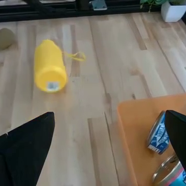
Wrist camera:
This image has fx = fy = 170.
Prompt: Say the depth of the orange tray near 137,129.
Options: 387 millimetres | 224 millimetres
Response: 387 millimetres

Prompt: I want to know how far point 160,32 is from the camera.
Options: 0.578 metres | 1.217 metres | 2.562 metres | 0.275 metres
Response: 0.578 metres

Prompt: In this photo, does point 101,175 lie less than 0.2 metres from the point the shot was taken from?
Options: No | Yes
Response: No

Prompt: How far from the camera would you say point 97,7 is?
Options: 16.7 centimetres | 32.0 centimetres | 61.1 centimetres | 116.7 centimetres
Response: 61.1 centimetres

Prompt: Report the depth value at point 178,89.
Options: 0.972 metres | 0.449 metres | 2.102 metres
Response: 0.449 metres

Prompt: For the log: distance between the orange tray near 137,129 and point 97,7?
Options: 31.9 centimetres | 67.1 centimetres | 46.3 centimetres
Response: 46.3 centimetres

